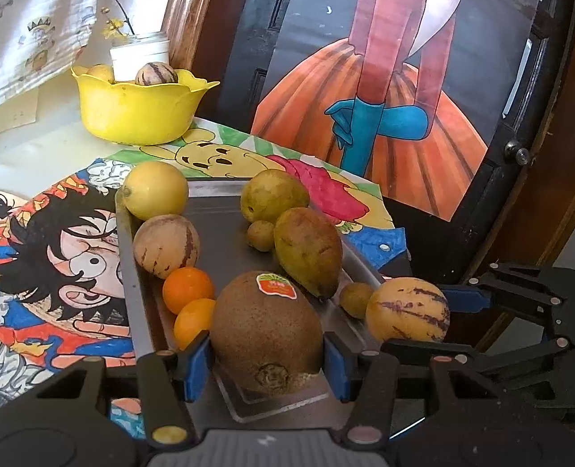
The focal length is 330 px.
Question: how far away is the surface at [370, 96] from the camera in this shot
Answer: It's 0.722 meters away.

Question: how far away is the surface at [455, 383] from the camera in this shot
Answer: It's 0.082 meters away.

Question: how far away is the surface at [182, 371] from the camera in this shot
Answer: It's 0.099 meters away.

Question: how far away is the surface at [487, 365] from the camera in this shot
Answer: It's 0.132 meters away.

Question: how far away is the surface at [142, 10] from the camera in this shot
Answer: It's 0.467 meters away.

